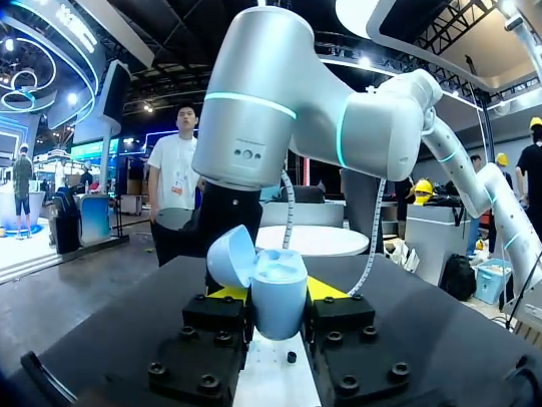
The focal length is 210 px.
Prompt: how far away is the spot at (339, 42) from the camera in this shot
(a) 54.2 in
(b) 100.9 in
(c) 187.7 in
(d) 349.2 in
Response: b

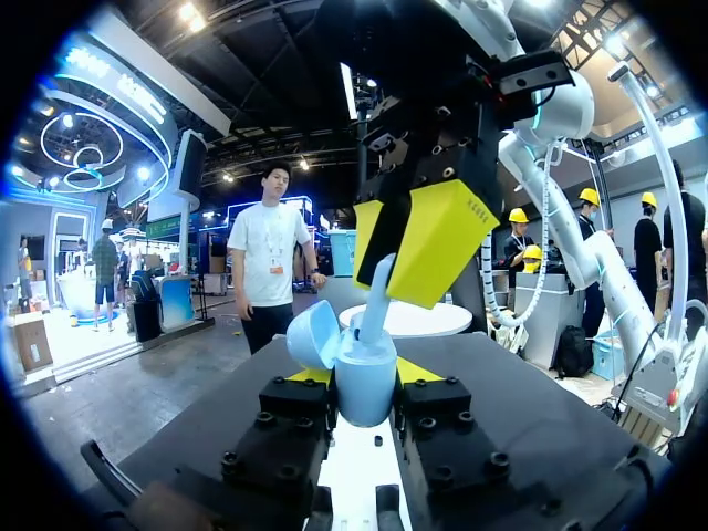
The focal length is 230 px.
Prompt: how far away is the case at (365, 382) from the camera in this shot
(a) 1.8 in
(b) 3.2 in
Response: b

